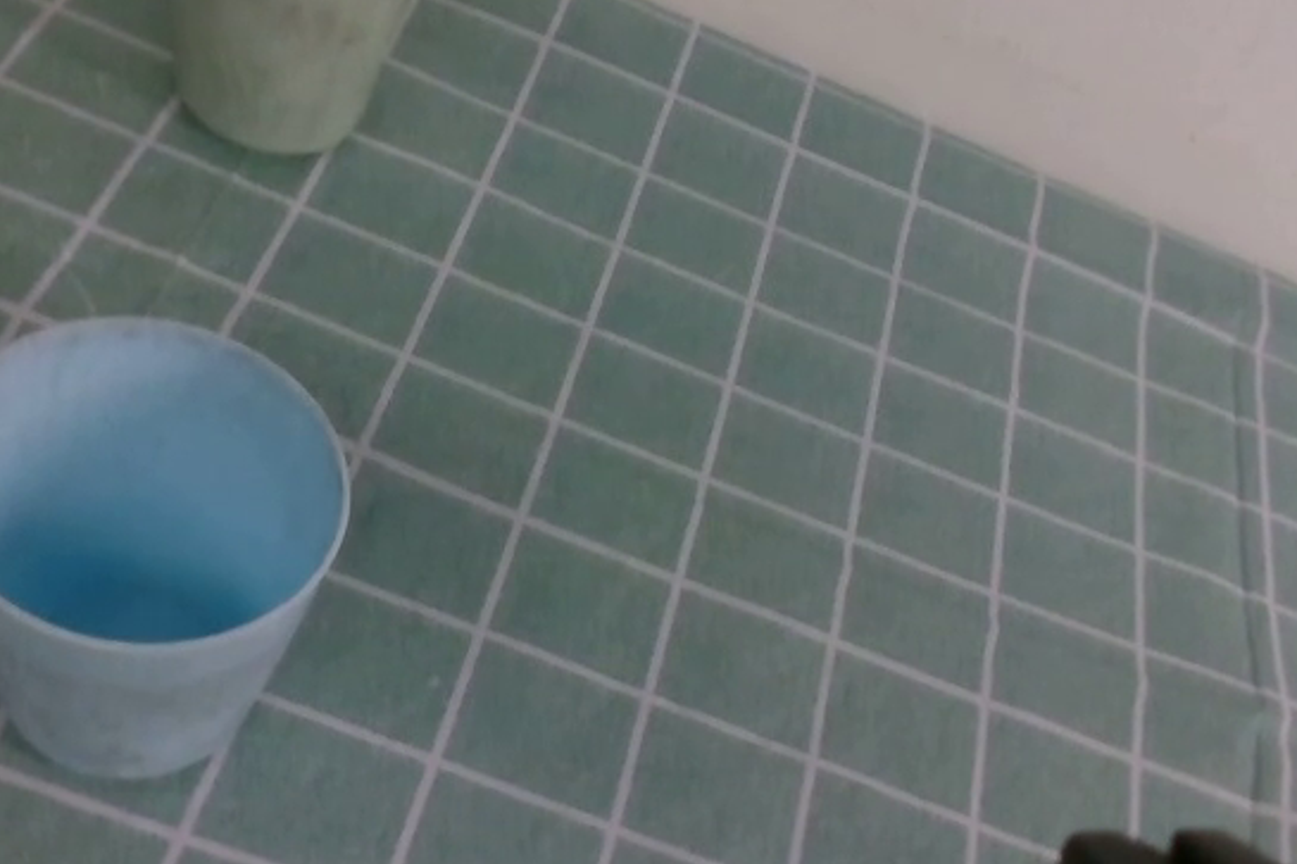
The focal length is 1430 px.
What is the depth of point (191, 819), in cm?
33.7
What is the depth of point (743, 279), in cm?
49.9
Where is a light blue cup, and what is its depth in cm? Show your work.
Pixel: (139, 484)
Opposite edges: (74, 324), (229, 736)
Apparent size = √((229 - 74)² + (736 - 324)²) = 440 px
Physical size ≈ 9.8 cm
Distance from the camera = focal length × physical size / apparent size = 1430 × 9.8 / 440 = 31.9 cm
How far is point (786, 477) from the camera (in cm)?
45.5
